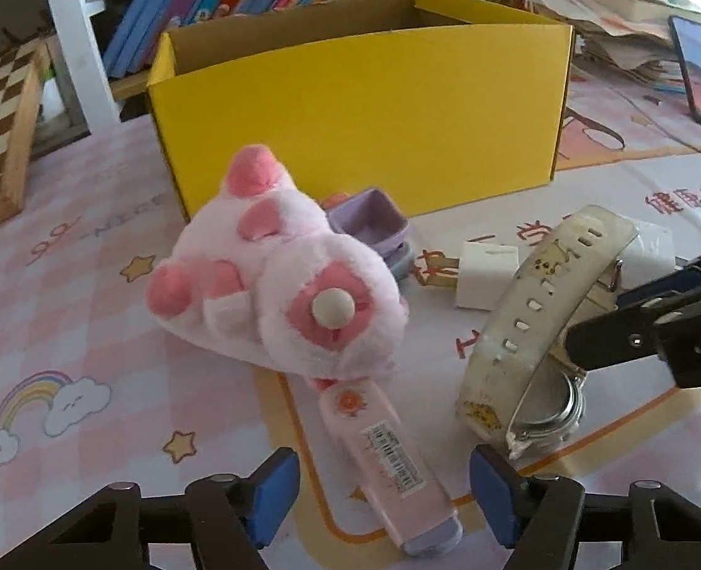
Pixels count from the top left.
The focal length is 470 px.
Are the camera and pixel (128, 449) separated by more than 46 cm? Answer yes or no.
No.
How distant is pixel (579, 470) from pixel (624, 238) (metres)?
Approximately 0.091 m.
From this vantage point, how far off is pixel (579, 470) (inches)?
Approximately 6.0 in.
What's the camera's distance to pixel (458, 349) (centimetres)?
Approximately 20.5 cm.
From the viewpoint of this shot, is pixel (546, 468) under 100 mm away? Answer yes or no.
No.
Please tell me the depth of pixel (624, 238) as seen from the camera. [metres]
Approximately 0.125 m.
